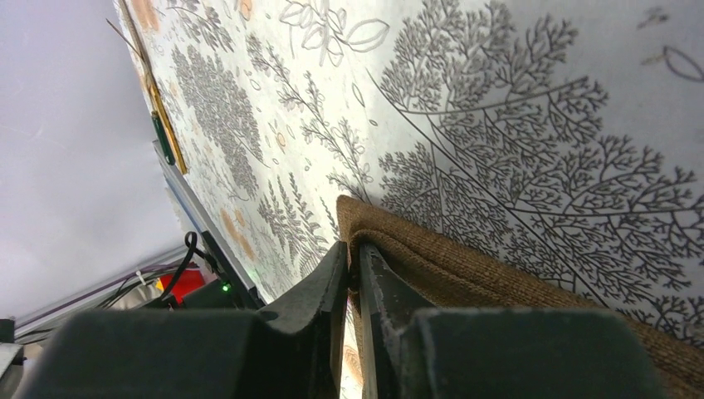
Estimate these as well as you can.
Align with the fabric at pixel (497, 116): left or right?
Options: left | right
right
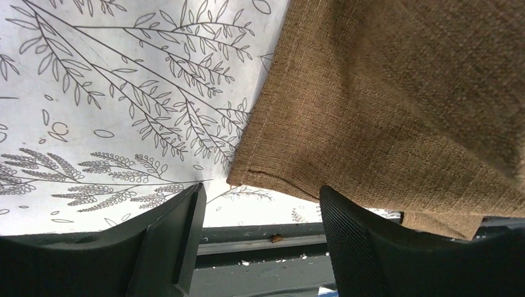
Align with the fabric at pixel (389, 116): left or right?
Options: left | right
right
